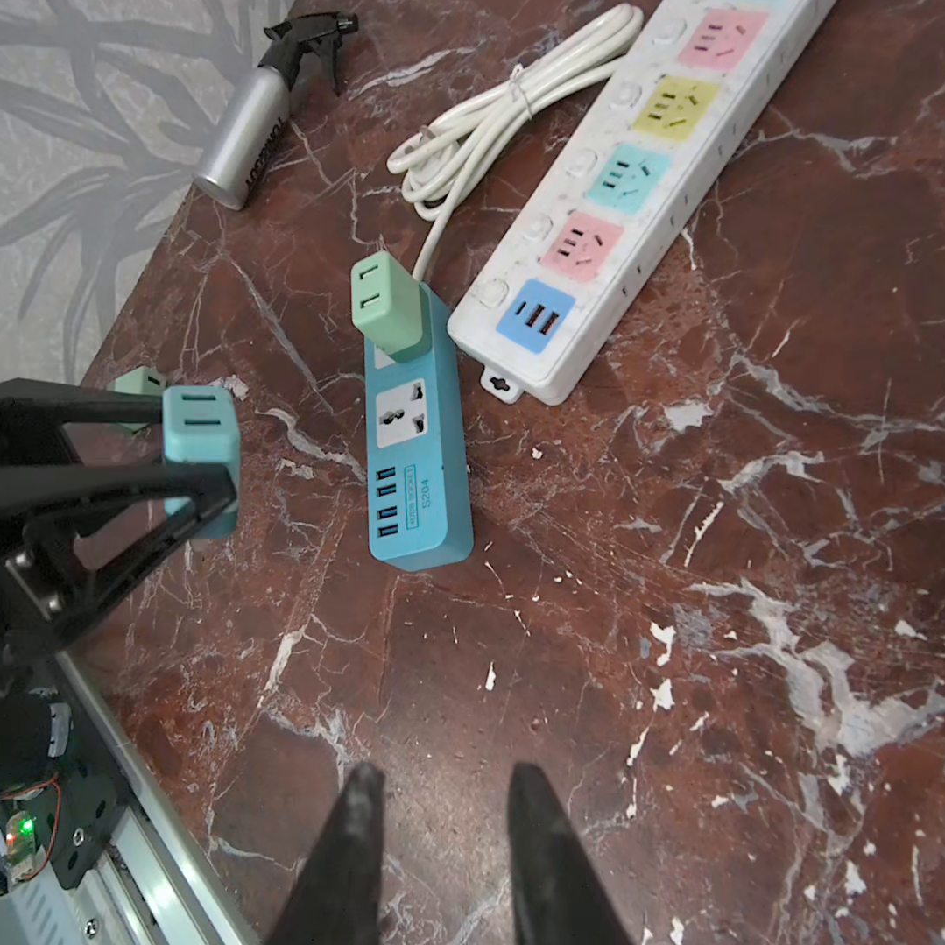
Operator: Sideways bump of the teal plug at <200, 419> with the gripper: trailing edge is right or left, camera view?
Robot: Right.
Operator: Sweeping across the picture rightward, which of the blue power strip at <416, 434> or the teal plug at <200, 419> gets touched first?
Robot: The teal plug.
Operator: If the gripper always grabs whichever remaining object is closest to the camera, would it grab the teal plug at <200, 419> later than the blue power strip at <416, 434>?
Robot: No.
